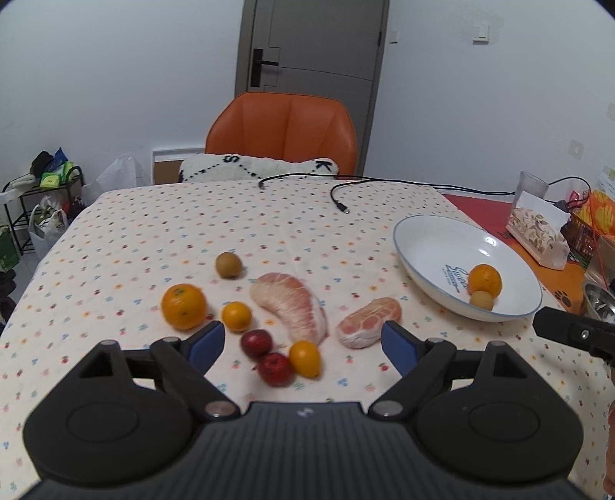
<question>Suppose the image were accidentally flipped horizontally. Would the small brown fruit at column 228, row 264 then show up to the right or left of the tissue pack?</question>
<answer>Right</answer>
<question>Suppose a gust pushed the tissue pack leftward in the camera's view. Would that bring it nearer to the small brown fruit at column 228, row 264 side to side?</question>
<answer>Yes</answer>
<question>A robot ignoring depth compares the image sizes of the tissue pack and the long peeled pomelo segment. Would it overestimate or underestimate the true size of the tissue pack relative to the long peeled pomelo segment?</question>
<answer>Underestimate</answer>
